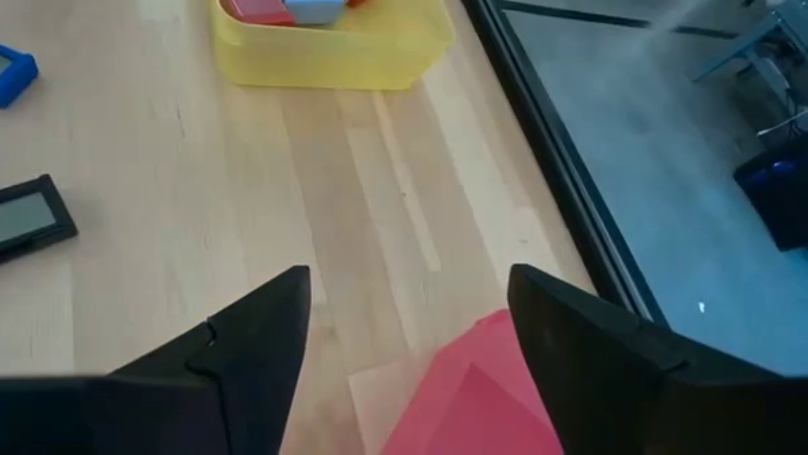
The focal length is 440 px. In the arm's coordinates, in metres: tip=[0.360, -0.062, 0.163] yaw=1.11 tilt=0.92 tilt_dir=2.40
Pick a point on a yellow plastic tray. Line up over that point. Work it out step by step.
Yellow plastic tray: pixel (374, 51)
Going straight down, the gripper lands at: (285, 381)
Error right in the picture ≈ 0.033 m
Error up in the picture ≈ 0.231 m
Picture right, in the arm's axes = (cos(yaw), sin(yaw)) = (cos(1.11), sin(1.11)) = (0.445, 0.896)
Picture up, in the arm's axes = (-sin(yaw), cos(yaw)) = (-0.896, 0.445)
Move = error right * picture right + error up * picture up = 0.033 * (0.445, 0.896) + 0.231 * (-0.896, 0.445) = (-0.192, 0.132) m
Goal = tip + move = (0.360, -0.062) + (-0.192, 0.132) = (0.168, 0.070) m
Distance to move = sqrt((-0.192)^2 + 0.132^2) = 0.233 m
Lined up already (within 0.02 m)? 0.233 >= 0.02, so no
